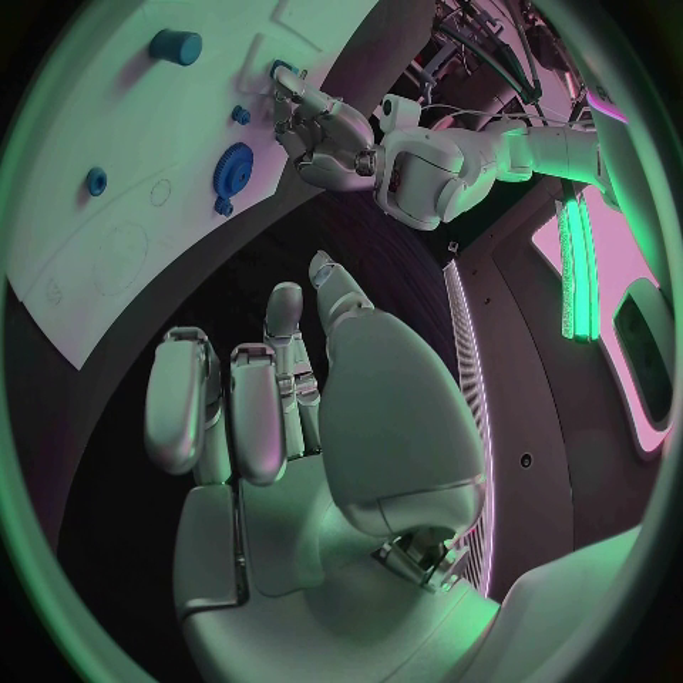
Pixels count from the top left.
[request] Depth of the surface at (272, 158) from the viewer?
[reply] Close to 0.25 m.
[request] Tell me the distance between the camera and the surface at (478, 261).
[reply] Somewhere near 2.06 m.
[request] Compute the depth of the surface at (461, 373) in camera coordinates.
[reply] About 1.57 m from the camera.
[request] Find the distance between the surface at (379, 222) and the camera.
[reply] 1.63 m from the camera.
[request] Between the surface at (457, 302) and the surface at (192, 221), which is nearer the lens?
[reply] I'd say the surface at (192, 221).
